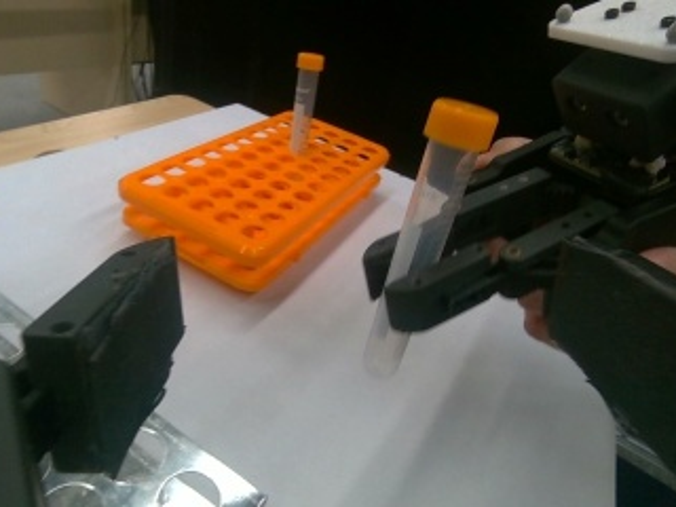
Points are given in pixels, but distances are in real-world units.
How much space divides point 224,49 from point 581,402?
4.563 feet

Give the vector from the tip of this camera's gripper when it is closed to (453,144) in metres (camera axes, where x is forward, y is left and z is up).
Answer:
(0.037, -0.032, 0.037)

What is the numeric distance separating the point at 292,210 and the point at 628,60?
0.22 metres

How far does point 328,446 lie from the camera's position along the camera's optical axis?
243 millimetres

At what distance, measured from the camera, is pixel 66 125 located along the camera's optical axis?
50.0 cm

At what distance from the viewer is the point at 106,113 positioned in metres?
0.55

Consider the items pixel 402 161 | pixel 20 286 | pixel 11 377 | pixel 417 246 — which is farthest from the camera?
pixel 402 161

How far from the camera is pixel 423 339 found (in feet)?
1.07

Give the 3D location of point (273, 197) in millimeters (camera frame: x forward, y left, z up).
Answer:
(344, 49, 42)

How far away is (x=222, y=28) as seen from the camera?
1.35 meters

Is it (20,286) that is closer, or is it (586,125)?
(586,125)

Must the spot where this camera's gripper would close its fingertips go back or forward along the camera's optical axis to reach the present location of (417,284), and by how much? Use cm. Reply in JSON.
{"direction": "forward", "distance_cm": 5.4}

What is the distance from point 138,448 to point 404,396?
0.18m

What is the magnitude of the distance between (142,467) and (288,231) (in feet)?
0.63

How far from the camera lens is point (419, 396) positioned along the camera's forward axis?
28.6 cm

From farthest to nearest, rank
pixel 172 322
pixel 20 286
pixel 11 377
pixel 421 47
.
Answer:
pixel 421 47
pixel 20 286
pixel 172 322
pixel 11 377

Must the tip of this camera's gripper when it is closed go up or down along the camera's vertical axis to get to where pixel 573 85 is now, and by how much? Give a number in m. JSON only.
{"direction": "up", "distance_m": 0.070}

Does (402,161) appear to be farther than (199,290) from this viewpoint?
Yes

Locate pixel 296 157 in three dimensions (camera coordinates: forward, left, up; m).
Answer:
(0.404, 0.037, 0.085)

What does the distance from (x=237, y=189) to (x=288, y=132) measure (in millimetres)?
122

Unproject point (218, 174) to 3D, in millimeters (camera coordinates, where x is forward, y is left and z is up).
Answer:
(358, 94, 62)

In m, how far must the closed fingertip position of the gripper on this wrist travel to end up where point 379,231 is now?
0.32

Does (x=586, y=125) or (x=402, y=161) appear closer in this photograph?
(x=586, y=125)

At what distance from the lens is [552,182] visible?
0.673 ft

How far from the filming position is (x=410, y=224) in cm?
16.7

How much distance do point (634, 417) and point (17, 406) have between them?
0.308 ft

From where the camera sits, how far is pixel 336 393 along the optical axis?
27.2 cm
